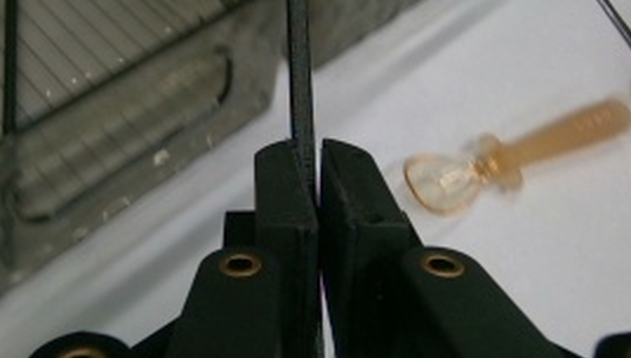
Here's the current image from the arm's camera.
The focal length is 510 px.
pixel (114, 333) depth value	7 in
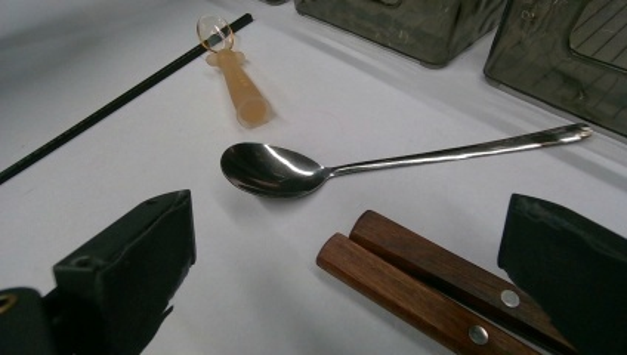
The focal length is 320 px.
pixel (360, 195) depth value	6 in
